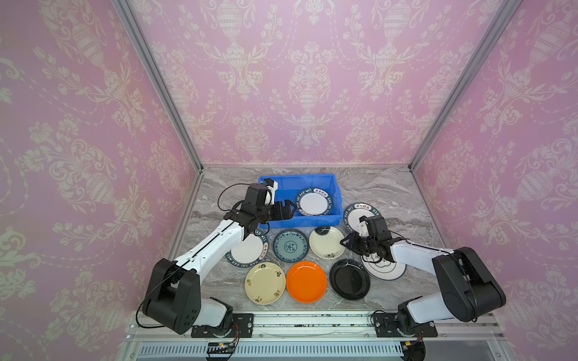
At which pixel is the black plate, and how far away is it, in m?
(349, 278), 1.049 m
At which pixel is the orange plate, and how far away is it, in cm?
(306, 281), 83.0 cm
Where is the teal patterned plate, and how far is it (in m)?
(289, 245), 0.940 m
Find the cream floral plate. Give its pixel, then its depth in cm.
(264, 282), 84.0 cm
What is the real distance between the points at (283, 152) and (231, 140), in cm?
27.5
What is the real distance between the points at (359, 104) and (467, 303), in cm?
81.1
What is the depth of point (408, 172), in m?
1.228
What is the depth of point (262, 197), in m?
0.673
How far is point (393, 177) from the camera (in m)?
1.190
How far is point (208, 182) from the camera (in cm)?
117.3
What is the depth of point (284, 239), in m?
0.955
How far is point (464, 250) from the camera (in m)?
0.487
